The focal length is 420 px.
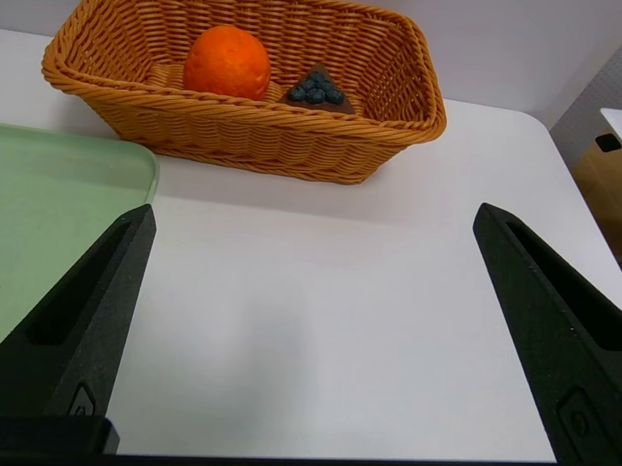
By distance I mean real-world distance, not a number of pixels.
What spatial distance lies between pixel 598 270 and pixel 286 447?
1.032ft

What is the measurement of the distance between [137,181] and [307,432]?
23.3 cm

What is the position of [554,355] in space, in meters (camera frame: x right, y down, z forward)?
(0.050, 0.025, 0.090)

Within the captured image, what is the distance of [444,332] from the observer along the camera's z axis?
31.1 centimetres

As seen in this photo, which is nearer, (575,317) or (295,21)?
(575,317)

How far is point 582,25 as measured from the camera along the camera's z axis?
1.491 feet

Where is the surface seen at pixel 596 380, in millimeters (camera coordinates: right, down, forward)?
(50, 26, 77)

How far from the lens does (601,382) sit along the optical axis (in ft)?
0.25

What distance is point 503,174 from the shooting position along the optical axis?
44.6cm

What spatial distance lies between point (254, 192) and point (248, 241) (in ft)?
0.18

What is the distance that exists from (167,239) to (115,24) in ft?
0.69

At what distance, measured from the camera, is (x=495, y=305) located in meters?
0.34

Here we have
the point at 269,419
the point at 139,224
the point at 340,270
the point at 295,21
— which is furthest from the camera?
the point at 295,21

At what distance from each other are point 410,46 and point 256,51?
146mm

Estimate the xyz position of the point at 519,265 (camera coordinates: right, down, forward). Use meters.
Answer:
(0.050, 0.008, 0.105)

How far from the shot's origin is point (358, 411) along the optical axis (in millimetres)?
259

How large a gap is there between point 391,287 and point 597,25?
365 mm

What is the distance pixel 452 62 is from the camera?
0.48 metres

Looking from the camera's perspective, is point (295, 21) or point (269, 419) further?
point (295, 21)

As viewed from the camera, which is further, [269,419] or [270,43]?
[270,43]

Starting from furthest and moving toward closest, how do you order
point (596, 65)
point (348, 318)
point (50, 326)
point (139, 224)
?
point (596, 65) → point (348, 318) → point (139, 224) → point (50, 326)

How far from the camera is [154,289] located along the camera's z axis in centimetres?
28.4

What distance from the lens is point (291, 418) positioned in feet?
0.81
